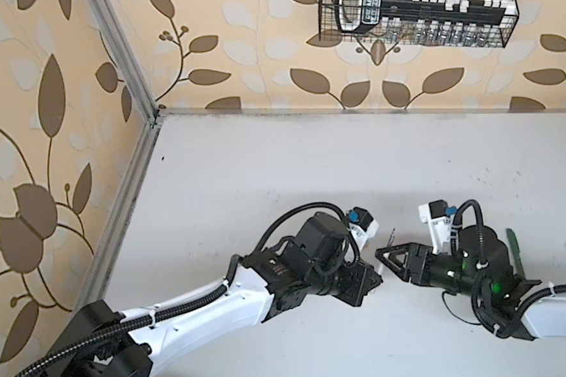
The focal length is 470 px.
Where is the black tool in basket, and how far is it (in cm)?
(361, 6), 85.3 cm
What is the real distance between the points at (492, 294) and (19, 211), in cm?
77.4
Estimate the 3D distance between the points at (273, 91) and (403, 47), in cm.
34.5
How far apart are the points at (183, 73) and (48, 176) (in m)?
0.421
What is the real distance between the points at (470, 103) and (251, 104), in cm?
57.4
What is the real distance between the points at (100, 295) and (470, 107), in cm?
96.0
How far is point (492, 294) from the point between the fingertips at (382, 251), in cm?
21.9
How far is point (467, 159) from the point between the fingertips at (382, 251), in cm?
39.1
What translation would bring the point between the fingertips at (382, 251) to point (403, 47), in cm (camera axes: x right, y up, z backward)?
6.9, 43.1, -26.9
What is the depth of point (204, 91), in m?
1.213
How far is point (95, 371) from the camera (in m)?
0.481
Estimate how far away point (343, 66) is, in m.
1.147
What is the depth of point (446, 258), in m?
0.778
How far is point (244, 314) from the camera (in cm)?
56.0
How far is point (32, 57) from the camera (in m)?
0.828
